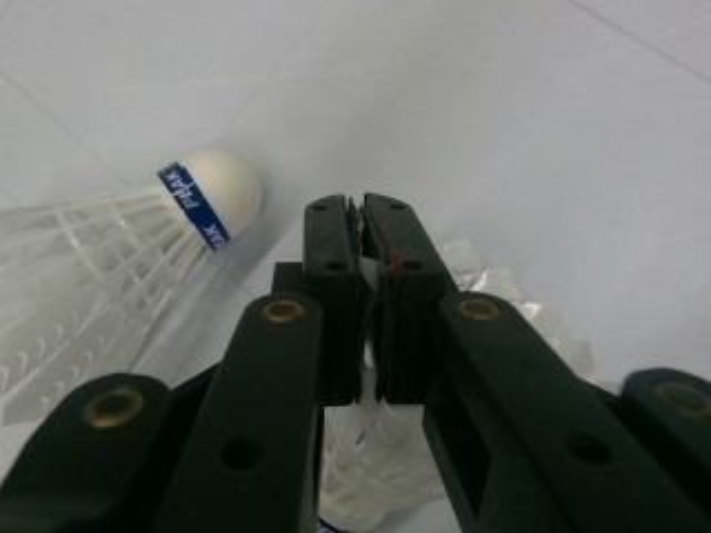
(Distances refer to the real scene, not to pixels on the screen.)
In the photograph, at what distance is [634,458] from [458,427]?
0.098ft

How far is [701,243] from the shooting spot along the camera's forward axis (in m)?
0.12

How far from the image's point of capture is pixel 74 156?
0.16 metres

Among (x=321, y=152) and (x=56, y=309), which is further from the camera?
(x=321, y=152)

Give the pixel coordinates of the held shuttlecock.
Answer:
(363,467)

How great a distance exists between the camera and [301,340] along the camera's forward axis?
0.232 ft

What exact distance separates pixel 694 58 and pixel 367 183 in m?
0.09

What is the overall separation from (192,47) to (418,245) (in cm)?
11.1

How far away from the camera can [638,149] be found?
129 mm

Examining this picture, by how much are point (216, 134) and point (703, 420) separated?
137 mm

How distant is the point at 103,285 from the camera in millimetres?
108

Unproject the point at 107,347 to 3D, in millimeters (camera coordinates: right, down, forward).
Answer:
(-60, 19, 112)

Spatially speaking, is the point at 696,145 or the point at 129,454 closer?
the point at 129,454

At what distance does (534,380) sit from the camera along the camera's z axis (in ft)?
0.21

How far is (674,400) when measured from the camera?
63 millimetres

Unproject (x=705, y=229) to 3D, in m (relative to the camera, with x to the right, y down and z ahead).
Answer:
(0.087, -0.009, 0.124)

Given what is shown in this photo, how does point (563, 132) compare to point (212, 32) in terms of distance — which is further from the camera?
point (212, 32)

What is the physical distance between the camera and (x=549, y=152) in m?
0.13
